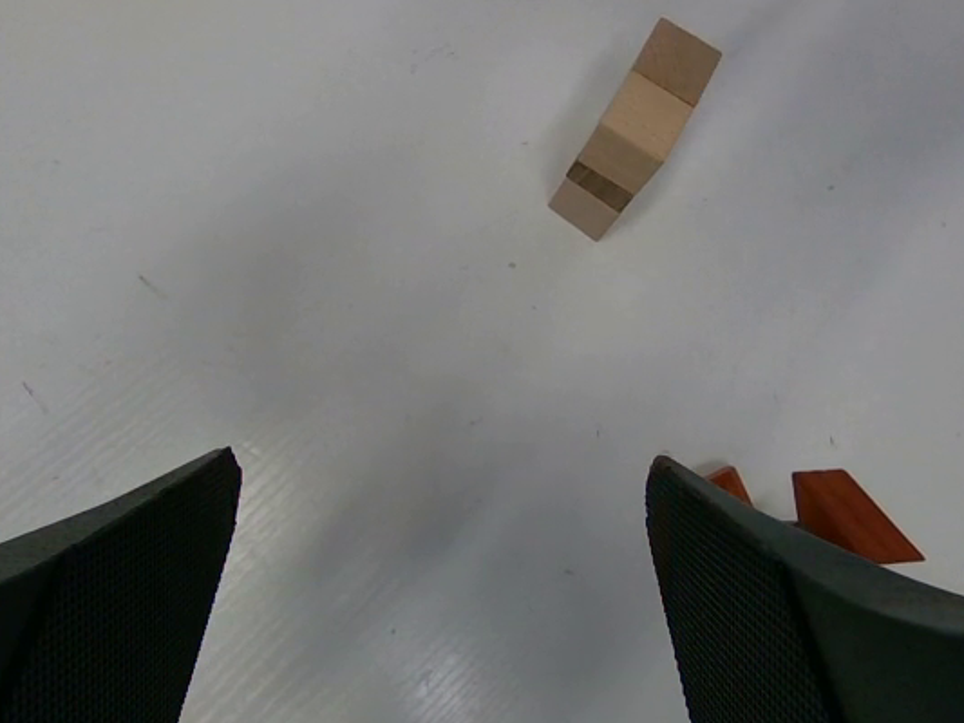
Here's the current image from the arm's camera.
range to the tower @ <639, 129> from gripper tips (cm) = 18.5
